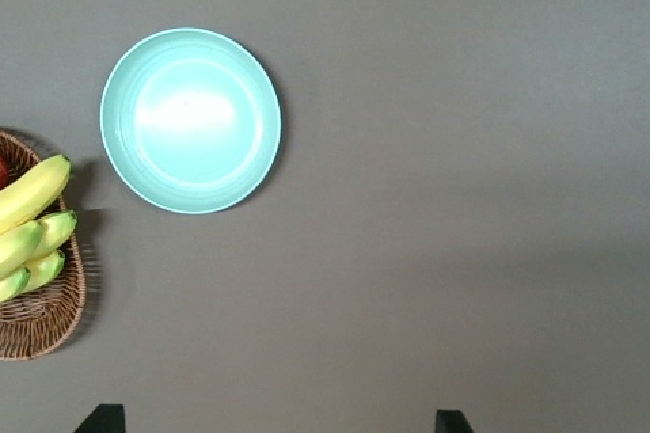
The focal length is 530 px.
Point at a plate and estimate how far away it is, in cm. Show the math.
Location: (190, 105)
Opposite edges: (190, 27), (190, 213)
Span in the image = 213 − 27 = 186 px
Real span ≈ 19.9 cm
Depth = focal length × real span / span in the image = 530 × 19.9 / 186 = 56.7 cm
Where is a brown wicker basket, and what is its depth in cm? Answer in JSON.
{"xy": [25, 329], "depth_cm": 64.1}
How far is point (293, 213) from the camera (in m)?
0.610
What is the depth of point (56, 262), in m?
0.589
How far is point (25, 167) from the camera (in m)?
0.593
